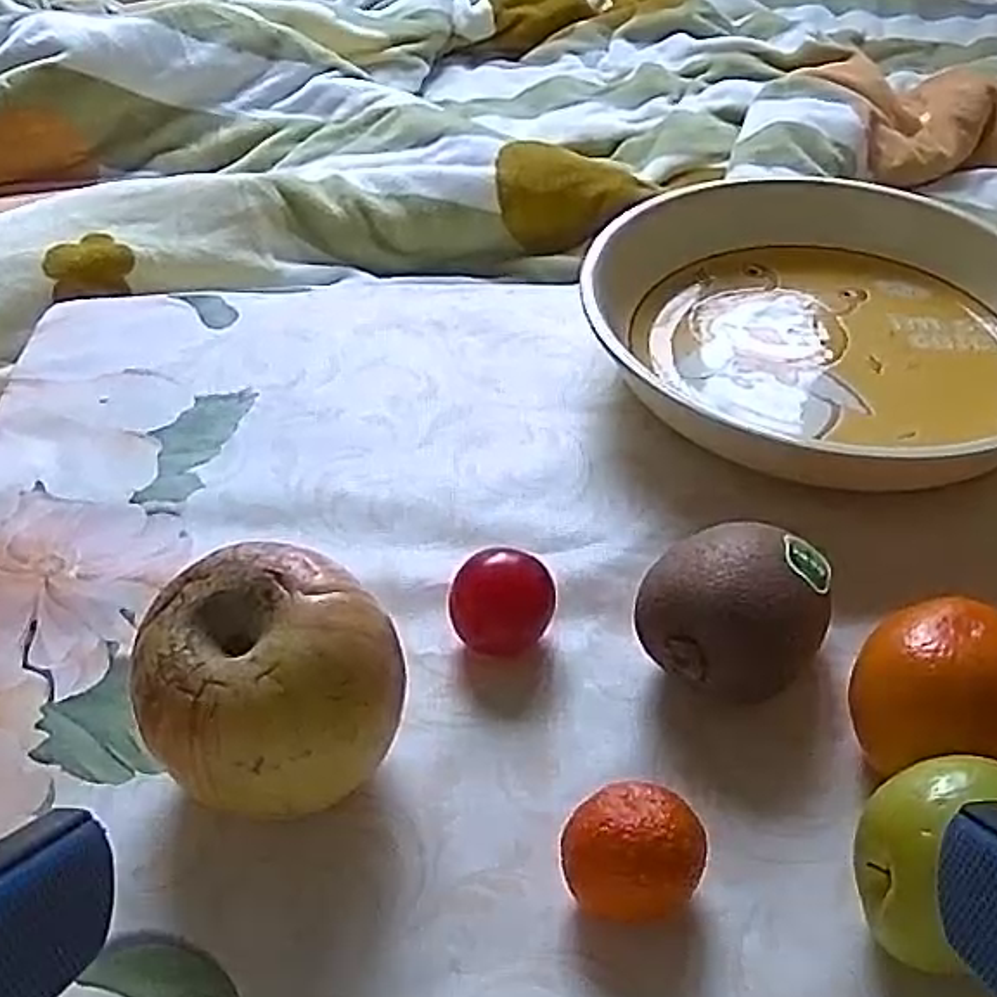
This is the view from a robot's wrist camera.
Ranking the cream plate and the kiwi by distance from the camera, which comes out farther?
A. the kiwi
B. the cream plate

B

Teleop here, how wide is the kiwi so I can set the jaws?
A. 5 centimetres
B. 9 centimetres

A

